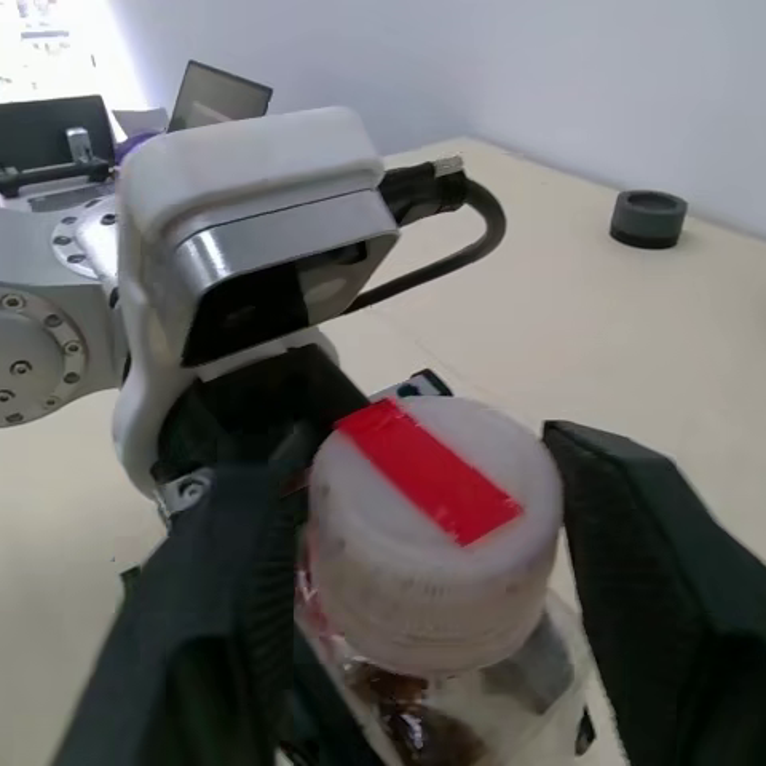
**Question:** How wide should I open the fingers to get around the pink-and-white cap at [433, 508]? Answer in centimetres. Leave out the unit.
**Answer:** 3.6

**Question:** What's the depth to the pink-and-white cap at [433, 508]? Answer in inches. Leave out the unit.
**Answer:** 3.5

